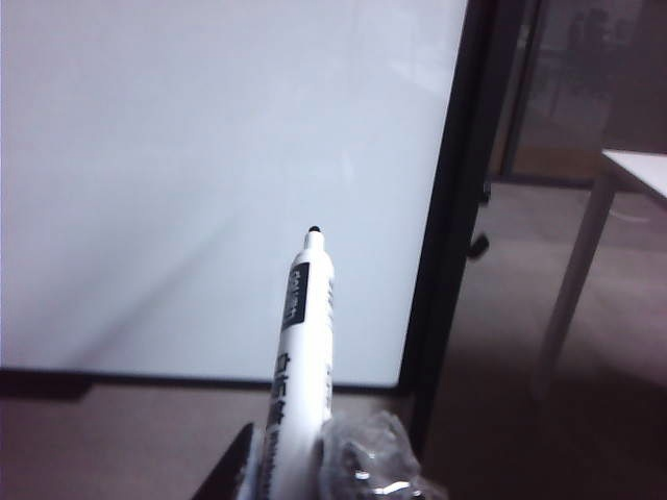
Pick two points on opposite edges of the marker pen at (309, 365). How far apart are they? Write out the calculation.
True size: about 1.3 cm
Endpoints: (276, 361), (331, 368)
Size in the image = sqrt((331 - 276)^2 + (368 - 361)^2) = 55 px
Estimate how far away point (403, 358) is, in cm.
48.0
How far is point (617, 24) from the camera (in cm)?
265.9
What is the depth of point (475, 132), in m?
0.360
